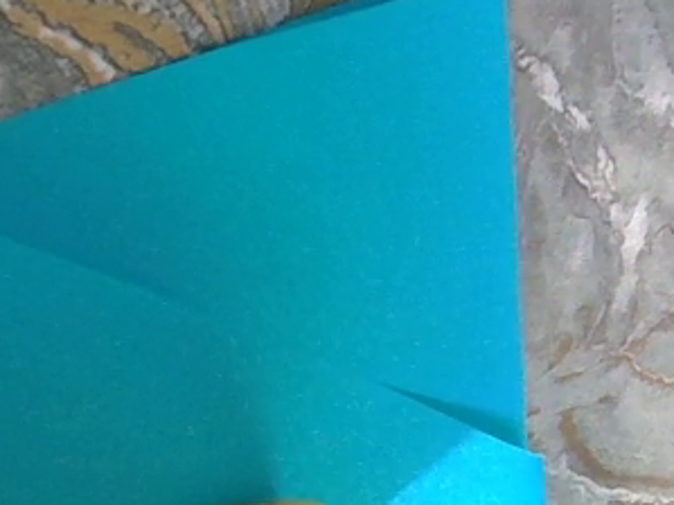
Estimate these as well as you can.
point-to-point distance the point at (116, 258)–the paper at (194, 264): 0.8 cm
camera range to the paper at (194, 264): 7.6 cm
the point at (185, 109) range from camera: 7.2 cm
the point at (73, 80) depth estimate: 6.7 cm
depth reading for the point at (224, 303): 7.9 cm
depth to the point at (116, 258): 7.0 cm
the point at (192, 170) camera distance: 7.3 cm
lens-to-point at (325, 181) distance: 8.3 cm
